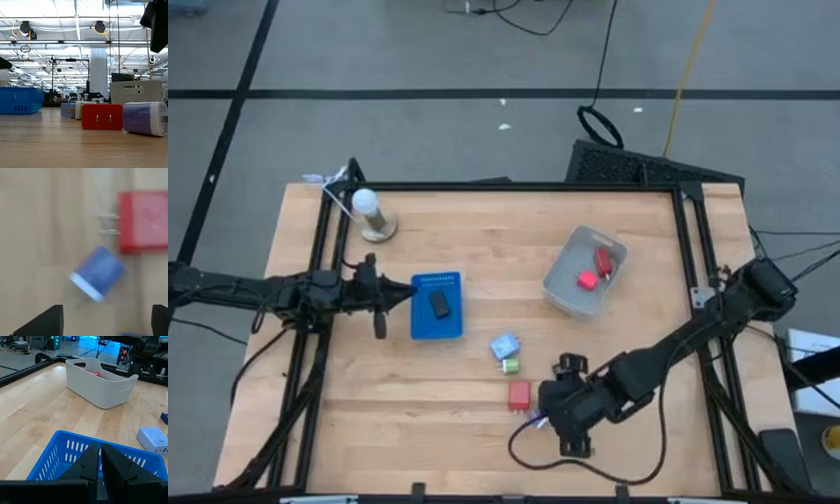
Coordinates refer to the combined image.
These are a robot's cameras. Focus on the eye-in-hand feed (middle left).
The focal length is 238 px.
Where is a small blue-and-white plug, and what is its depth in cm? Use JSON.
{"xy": [97, 272], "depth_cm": 17.3}
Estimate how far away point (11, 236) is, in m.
0.213
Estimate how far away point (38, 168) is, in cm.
21.5
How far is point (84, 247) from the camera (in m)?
0.204
